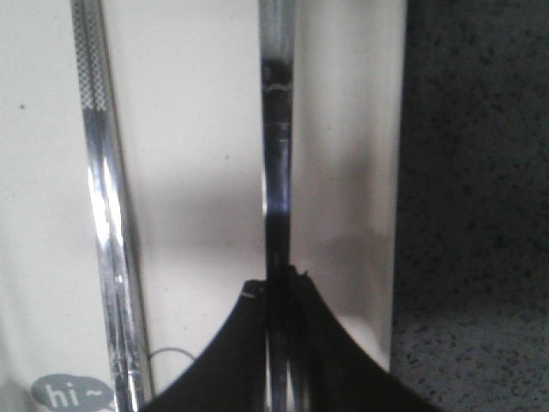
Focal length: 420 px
### Depth to the spot at (28,48), please. (Unit: mm) Answer in a sentence.
Seen from the camera, the spot at (28,48) lies at a depth of 127 millimeters.

### What's the camera's distance to the spot at (51,106)? (Unit: mm) Answer in a sentence.
The camera sees the spot at (51,106) at a depth of 130 millimeters.

### distance camera the spot at (470,114)
(Unit: mm) Answer in a sentence.
Relative to the camera, the spot at (470,114) sits at a depth of 122 millimeters.

### What distance separates the spot at (23,280) from the camera? (Unit: mm) Answer in a sentence.
Relative to the camera, the spot at (23,280) sits at a depth of 147 millimeters.

### If I'm looking through this camera, how far away is the spot at (401,258)? (Unit: mm) Answer in a sentence.
As far as I can tell, the spot at (401,258) is 135 millimeters from the camera.

